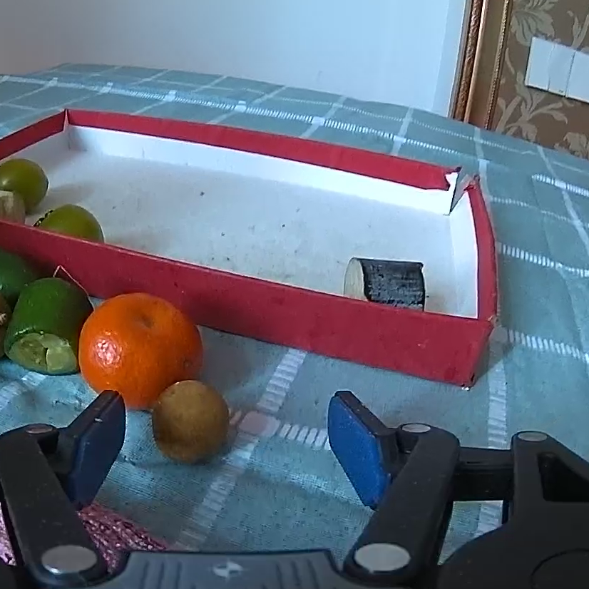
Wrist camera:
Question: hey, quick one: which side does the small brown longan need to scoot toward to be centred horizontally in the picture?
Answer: right

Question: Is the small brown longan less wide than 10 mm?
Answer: no

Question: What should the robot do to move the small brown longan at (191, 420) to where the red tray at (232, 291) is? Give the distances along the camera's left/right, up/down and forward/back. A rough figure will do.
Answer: 13 mm right; 39 mm up; 54 mm forward

